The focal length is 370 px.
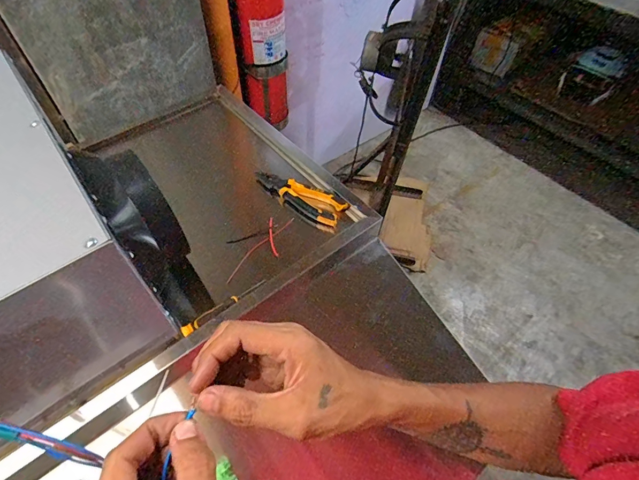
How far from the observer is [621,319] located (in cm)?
174.7

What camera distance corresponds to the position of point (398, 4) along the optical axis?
1.316m

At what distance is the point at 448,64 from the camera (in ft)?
3.941

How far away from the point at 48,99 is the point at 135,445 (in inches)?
43.41

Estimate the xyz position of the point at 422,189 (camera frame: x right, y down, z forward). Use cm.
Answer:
(57.6, -29.0, 213.8)

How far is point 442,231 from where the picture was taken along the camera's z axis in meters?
1.987

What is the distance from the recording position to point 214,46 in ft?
3.846

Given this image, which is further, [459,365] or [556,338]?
[556,338]

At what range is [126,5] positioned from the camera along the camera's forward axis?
88.3cm

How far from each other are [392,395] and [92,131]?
3.500 ft

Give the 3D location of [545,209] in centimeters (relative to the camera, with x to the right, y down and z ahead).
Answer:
(122.1, -17.3, 212.2)

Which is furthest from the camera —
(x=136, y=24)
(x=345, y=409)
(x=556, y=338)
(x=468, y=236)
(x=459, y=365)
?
(x=468, y=236)

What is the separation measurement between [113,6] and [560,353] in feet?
6.571

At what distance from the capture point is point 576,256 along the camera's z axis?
6.276ft

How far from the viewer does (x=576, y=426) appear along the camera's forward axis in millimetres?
347

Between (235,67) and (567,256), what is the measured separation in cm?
176.7

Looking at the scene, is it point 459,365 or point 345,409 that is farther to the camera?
point 459,365

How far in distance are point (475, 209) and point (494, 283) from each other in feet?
1.566

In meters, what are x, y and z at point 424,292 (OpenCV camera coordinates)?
(0.462, 0.232, 1.704)

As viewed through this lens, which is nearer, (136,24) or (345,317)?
(345,317)

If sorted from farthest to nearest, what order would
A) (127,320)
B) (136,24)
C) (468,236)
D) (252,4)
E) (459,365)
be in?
(468,236)
(252,4)
(136,24)
(459,365)
(127,320)

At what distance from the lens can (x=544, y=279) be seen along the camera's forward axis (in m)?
1.827

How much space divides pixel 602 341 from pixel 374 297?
1.563 meters
